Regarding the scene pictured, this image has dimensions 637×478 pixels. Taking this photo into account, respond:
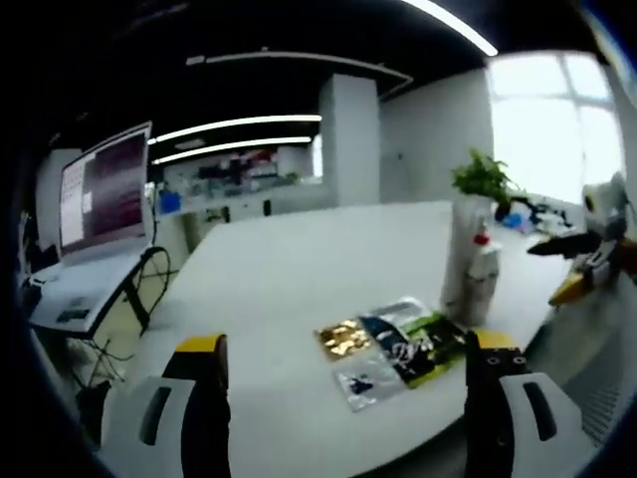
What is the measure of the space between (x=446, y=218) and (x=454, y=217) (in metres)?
0.827

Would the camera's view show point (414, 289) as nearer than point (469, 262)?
No

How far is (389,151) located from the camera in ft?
10.518

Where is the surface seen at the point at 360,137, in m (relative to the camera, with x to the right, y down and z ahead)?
(0.294, -1.474, 2.643)

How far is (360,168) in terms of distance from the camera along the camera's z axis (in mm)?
2806

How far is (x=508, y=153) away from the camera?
5.027ft

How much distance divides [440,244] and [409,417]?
54.4 cm

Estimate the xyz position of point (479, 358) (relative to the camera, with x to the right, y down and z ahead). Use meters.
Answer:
(0.064, 0.051, 0.071)

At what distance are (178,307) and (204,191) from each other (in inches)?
182.24

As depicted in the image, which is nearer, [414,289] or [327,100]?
[414,289]

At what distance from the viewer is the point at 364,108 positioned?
2502 millimetres

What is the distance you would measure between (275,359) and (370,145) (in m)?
2.989

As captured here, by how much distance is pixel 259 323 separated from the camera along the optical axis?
0.299 m

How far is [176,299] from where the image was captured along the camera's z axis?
1.117ft

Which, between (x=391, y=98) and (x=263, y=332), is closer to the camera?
(x=263, y=332)

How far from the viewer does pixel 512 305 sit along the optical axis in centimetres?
28.0

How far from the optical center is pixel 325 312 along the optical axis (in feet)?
1.072

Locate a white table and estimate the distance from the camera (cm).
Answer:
(299, 258), 54.8 cm
